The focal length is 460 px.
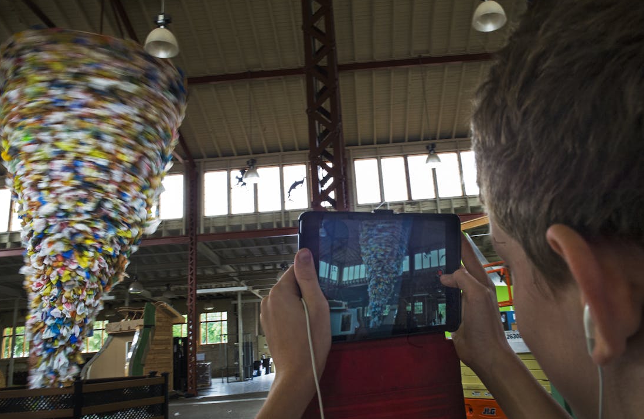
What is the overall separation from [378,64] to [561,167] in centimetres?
1164

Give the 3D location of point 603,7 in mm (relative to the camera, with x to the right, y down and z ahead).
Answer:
(240, -171, 376)

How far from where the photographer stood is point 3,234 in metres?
15.1

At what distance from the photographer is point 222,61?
1139 cm

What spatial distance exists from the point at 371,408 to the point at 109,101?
4.78ft

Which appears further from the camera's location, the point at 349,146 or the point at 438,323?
the point at 349,146

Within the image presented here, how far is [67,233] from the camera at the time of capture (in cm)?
228

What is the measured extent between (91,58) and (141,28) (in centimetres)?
1001

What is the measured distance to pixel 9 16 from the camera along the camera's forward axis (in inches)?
399

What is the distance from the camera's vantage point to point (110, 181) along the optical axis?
1916 millimetres

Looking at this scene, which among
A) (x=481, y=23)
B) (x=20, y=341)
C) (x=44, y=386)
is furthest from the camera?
(x=20, y=341)

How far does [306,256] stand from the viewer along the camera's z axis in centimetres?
81

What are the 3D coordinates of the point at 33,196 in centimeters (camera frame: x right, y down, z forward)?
(-127, -6, 208)

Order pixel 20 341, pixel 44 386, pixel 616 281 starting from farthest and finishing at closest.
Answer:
1. pixel 20 341
2. pixel 44 386
3. pixel 616 281

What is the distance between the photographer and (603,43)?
362 millimetres

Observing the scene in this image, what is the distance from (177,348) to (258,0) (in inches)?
358

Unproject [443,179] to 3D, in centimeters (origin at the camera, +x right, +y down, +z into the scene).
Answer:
(398, -99, 1467)

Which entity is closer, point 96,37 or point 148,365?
point 96,37

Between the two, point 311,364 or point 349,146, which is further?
point 349,146

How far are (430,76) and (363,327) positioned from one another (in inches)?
492

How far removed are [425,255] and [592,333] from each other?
546 millimetres

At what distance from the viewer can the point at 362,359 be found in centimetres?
86

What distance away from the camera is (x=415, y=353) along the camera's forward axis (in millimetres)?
884
